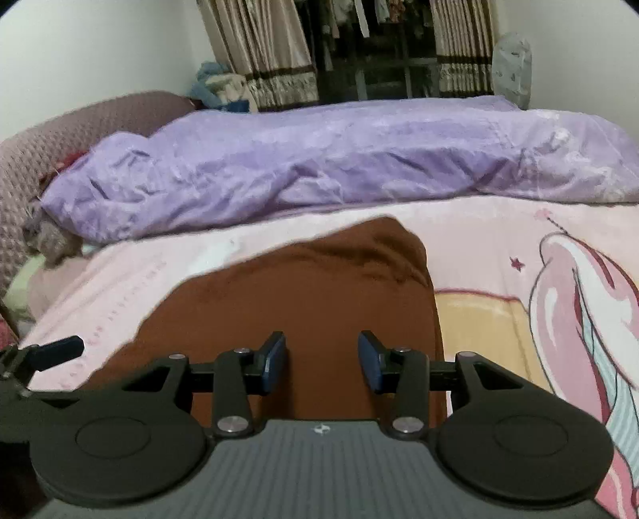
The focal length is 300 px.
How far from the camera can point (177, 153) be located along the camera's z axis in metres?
0.889

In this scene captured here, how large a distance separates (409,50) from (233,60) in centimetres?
184.4

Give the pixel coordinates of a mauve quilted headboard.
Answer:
(64, 132)

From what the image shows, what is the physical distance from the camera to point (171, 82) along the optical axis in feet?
6.094

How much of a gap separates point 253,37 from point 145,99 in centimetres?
103.2

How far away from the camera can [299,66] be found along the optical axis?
1.960 m

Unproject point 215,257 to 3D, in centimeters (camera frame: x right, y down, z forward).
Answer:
(-17.5, -1.7, 46.1)

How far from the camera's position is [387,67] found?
273.2 centimetres

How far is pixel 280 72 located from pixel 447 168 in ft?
6.795

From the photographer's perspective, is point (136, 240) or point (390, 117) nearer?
point (136, 240)

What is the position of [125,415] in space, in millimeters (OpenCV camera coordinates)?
(-46, 34, 52)

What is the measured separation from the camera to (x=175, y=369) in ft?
0.255

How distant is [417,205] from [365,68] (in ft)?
10.310

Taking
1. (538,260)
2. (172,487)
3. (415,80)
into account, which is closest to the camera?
(172,487)

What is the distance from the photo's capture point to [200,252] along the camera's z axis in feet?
1.599

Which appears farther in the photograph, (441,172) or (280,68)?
(280,68)

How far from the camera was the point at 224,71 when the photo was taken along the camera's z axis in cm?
208.9

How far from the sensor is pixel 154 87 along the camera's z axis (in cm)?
169.9

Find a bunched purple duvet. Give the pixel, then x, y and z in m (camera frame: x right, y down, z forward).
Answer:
(340, 168), at (0.031, -0.190, 0.543)
